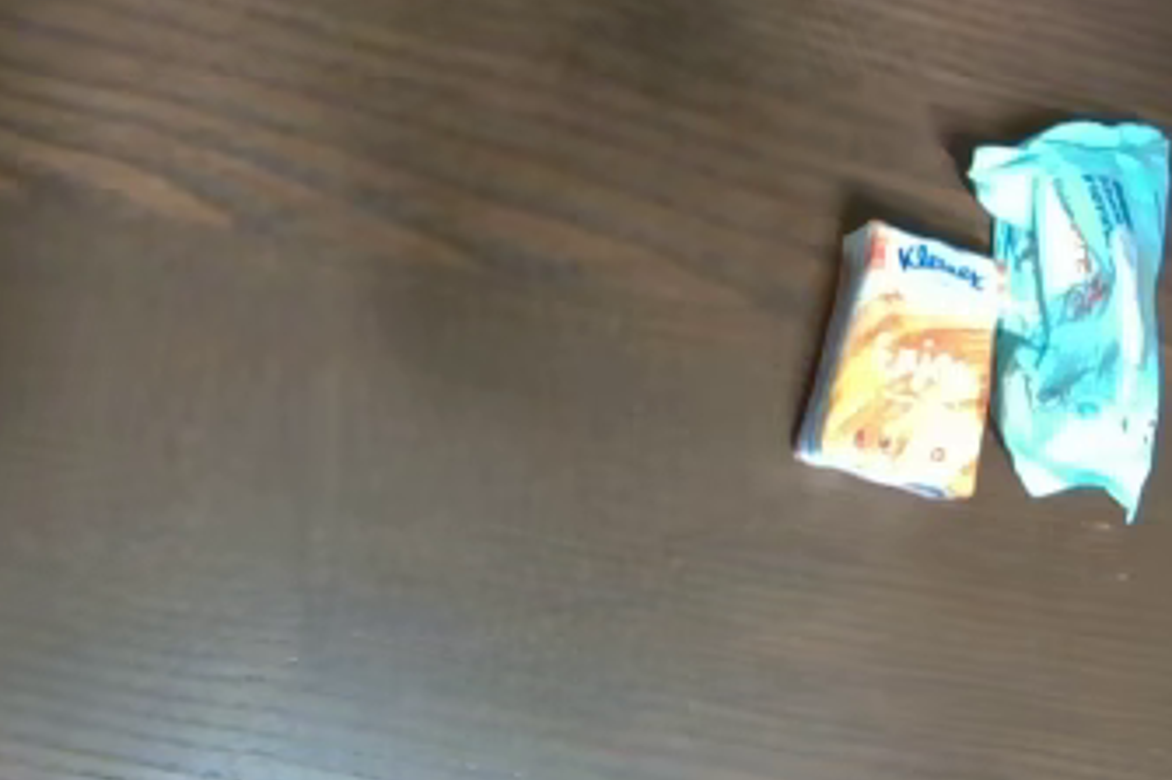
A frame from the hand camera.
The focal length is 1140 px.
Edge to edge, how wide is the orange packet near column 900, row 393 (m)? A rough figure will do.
Approx. 0.05 metres
